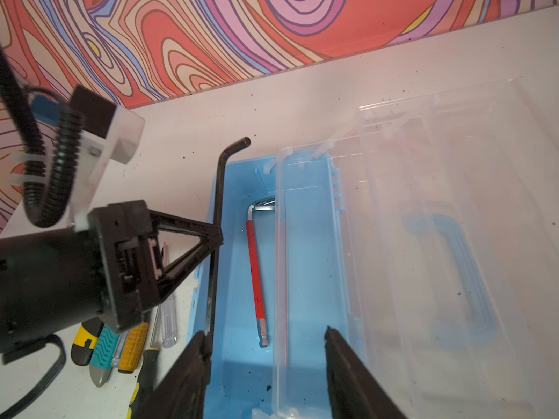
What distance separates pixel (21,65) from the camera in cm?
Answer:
Roughly 55.0 centimeters.
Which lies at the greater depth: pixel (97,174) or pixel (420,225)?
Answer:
Pixel (420,225).
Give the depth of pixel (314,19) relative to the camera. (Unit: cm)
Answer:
Roughly 46.3 centimeters.
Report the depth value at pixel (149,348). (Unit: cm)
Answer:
Roughly 28.6 centimeters.
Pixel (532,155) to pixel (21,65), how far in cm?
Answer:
Roughly 104.0 centimeters.
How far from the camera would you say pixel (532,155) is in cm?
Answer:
Roughly 30.9 centimeters.
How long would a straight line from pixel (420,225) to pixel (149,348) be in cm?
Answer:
Roughly 36.7 centimeters.
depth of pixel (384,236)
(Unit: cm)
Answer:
Roughly 30.2 centimeters.
